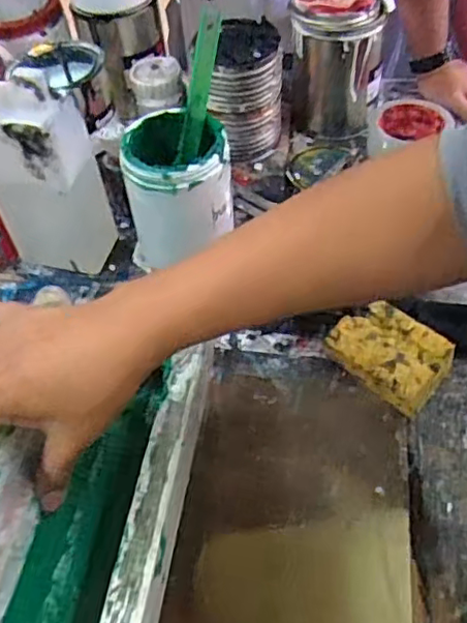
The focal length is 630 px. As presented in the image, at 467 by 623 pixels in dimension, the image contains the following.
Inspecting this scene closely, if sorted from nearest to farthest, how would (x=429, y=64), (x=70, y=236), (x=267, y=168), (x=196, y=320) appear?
(x=196, y=320) → (x=70, y=236) → (x=267, y=168) → (x=429, y=64)

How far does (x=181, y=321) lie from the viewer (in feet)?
1.166

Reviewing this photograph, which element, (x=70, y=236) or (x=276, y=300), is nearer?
(x=276, y=300)

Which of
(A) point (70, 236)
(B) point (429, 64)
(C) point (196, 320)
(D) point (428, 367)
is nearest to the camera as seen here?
(C) point (196, 320)

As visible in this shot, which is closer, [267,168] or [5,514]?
[5,514]

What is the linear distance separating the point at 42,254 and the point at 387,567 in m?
0.460

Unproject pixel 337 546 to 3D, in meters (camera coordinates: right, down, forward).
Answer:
(0.105, 0.237, 0.672)

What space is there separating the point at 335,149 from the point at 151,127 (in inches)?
11.22

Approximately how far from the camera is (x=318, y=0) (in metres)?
0.710

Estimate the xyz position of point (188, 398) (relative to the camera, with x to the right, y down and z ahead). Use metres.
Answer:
(-0.034, 0.064, 0.474)

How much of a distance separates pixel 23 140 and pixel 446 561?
467mm

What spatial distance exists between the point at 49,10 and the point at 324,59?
34.1 centimetres

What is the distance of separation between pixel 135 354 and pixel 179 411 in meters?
0.119

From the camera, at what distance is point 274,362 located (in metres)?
0.594

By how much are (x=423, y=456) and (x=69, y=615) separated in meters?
0.294

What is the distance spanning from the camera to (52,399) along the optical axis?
35.3 centimetres

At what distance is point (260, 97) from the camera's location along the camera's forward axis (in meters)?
0.695

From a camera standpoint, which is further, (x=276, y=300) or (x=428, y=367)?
(x=428, y=367)

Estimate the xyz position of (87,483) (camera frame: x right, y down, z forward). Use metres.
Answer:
(-0.106, 0.123, 0.464)

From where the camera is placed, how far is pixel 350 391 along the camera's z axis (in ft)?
1.914

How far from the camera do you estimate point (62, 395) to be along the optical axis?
1.163ft

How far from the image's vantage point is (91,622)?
431 millimetres

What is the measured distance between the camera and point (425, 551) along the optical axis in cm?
48.6
